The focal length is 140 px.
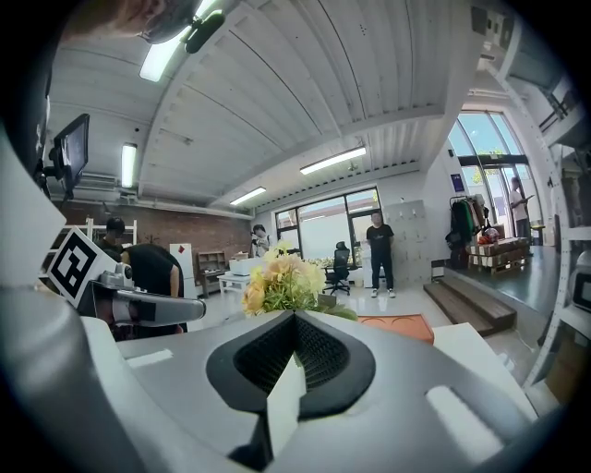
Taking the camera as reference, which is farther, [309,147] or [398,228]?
[398,228]

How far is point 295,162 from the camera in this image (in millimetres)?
2626

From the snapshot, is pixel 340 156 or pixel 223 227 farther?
pixel 223 227

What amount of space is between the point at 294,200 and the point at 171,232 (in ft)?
11.833

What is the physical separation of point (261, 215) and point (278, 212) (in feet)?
2.119

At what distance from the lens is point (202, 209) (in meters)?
3.410

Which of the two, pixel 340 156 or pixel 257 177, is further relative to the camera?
pixel 257 177

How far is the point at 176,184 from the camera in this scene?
250.8cm

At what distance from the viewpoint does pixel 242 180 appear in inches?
111.93

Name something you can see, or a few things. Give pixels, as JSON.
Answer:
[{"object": "flowers", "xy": [282, 282]}]

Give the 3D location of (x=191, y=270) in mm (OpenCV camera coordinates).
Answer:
(-2410, 689, 2800)

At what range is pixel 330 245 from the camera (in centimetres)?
405.5

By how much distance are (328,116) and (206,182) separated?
2.828 metres

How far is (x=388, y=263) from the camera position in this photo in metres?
2.272

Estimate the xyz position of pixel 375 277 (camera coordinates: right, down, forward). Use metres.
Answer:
(1.554, 0.710, 2.426)

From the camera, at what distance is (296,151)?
6.937 ft

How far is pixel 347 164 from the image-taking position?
2822mm

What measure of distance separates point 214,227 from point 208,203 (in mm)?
766
